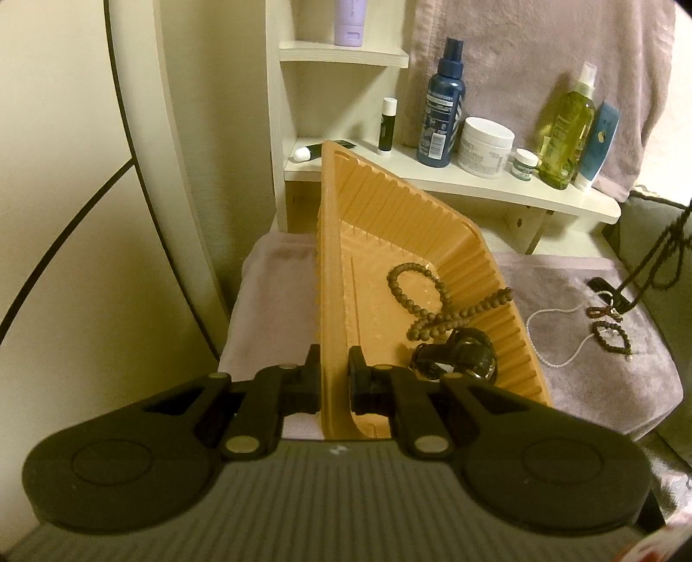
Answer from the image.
Prompt: Can you see a blue bottle?
Response: yes

Prompt: Point x=333, y=526 — depth in m?
Response: ~0.039 m

Prompt: Next, the distance between the orange tray at x=389, y=202 and point x=581, y=168. In m, please.
Response: ~0.318 m

Prompt: Would you say point x=311, y=85 lies more than 0.51 m from where the camera is?
Response: no

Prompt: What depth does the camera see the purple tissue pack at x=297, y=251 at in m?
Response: not in the image

Prompt: Which is the far one, the black watch or point x=254, y=236?
Response: point x=254, y=236

Prompt: Locate a white shelf and estimate the distance from the camera (m).
Response: x=476, y=186, 0.331 m

